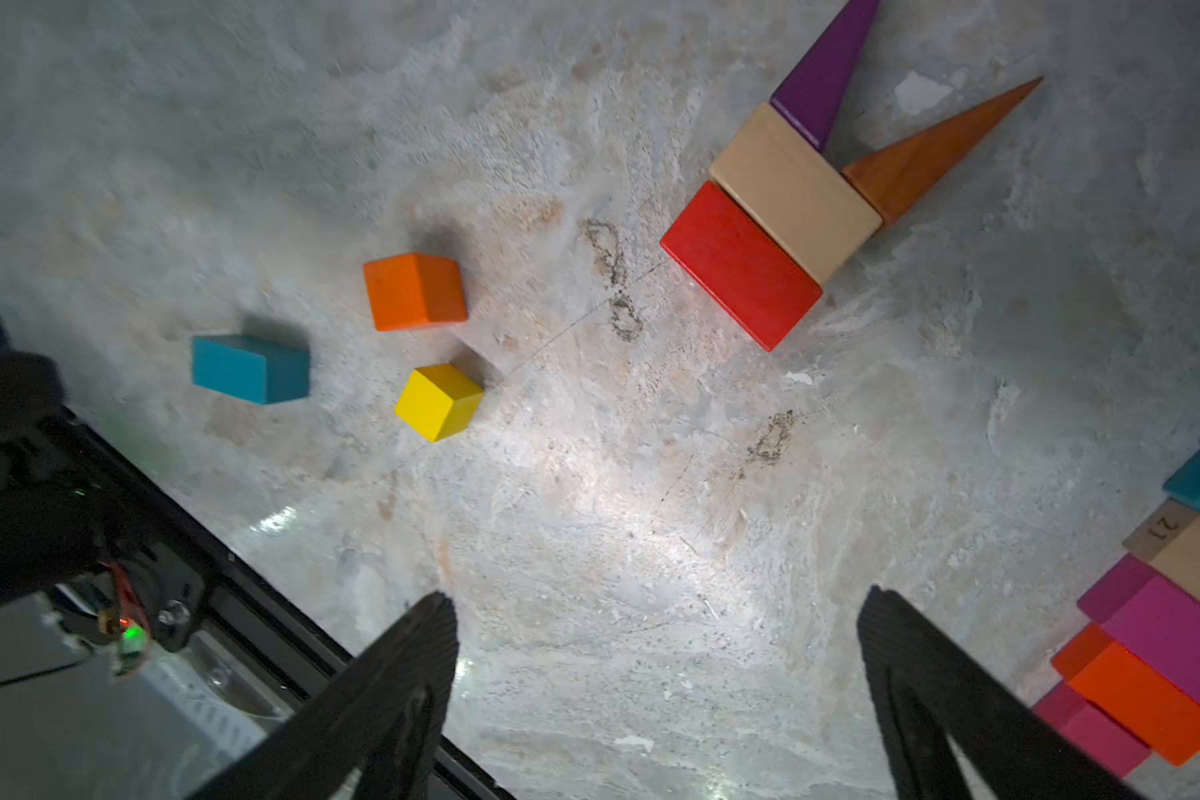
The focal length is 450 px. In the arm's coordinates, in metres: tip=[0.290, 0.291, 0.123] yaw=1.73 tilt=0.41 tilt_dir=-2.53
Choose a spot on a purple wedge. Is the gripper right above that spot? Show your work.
Purple wedge: at (821, 75)
Where the gripper would land: (700, 487)
Offset right in the image ~ 0.042 m
Offset up in the image ~ 0.150 m
Image right, in the arm's axes = (cos(yaw), sin(yaw)) = (cos(1.73), sin(1.73)) = (-0.159, 0.987)
Image up, in the arm's axes = (-sin(yaw), cos(yaw)) = (-0.987, -0.159)
Move = offset right * image right + offset up * image up = 0.042 * (-0.159, 0.987) + 0.150 * (-0.987, -0.159) = (-0.155, 0.018) m
Target = tip + move = (0.290, 0.291) + (-0.155, 0.018) = (0.135, 0.309) m
Distance to move = sqrt((-0.155)**2 + 0.018**2) = 0.156 m
Lined up (within 0.02 m)? 0.156 >= 0.02, so no
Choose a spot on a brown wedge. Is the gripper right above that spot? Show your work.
Brown wedge: at (929, 155)
Where the gripper would land: (700, 487)
Offset right in the image ~ 0.079 m
Offset up in the image ~ 0.122 m
Image right, in the arm's axes = (cos(yaw), sin(yaw)) = (cos(1.73), sin(1.73)) = (-0.159, 0.987)
Image up, in the arm's axes = (-sin(yaw), cos(yaw)) = (-0.987, -0.159)
Move = offset right * image right + offset up * image up = 0.079 * (-0.159, 0.987) + 0.122 * (-0.987, -0.159) = (-0.133, 0.059) m
Target = tip + move = (0.290, 0.291) + (-0.133, 0.059) = (0.157, 0.350) m
Distance to move = sqrt((-0.133)**2 + 0.059**2) = 0.145 m
Lined up (within 0.02 m)? 0.145 >= 0.02, so no
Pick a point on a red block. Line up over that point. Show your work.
Red block: at (741, 267)
Where the gripper would land: (700, 487)
Offset right in the image ~ 0.016 m
Offset up in the image ~ 0.089 m
Image right, in the arm's axes = (cos(yaw), sin(yaw)) = (cos(1.73), sin(1.73)) = (-0.159, 0.987)
Image up, in the arm's axes = (-sin(yaw), cos(yaw)) = (-0.987, -0.159)
Move = offset right * image right + offset up * image up = 0.016 * (-0.159, 0.987) + 0.089 * (-0.987, -0.159) = (-0.090, 0.002) m
Target = tip + move = (0.290, 0.291) + (-0.090, 0.002) = (0.200, 0.293) m
Distance to move = sqrt((-0.090)**2 + 0.002**2) = 0.090 m
Lined up before the move (within 0.02 m)? 0.090 >= 0.02, so no
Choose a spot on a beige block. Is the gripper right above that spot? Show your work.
Beige block: at (794, 187)
Where the gripper would land: (700, 487)
Offset right in the image ~ 0.035 m
Offset up in the image ~ 0.114 m
Image right, in the arm's axes = (cos(yaw), sin(yaw)) = (cos(1.73), sin(1.73)) = (-0.159, 0.987)
Image up, in the arm's axes = (-sin(yaw), cos(yaw)) = (-0.987, -0.159)
Move = offset right * image right + offset up * image up = 0.035 * (-0.159, 0.987) + 0.114 * (-0.987, -0.159) = (-0.118, 0.016) m
Target = tip + move = (0.290, 0.291) + (-0.118, 0.016) = (0.172, 0.307) m
Distance to move = sqrt((-0.118)**2 + 0.016**2) = 0.119 m
Lined up (within 0.02 m)? 0.119 >= 0.02, so no
